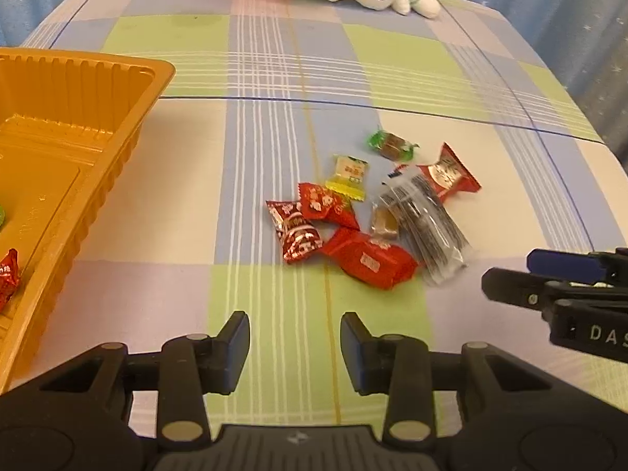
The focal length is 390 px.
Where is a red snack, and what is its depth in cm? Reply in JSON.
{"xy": [299, 238], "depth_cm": 25.9}
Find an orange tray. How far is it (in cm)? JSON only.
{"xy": [39, 130], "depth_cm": 29.5}
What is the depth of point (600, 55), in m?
0.845
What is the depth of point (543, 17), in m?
0.739
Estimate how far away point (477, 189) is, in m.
0.309
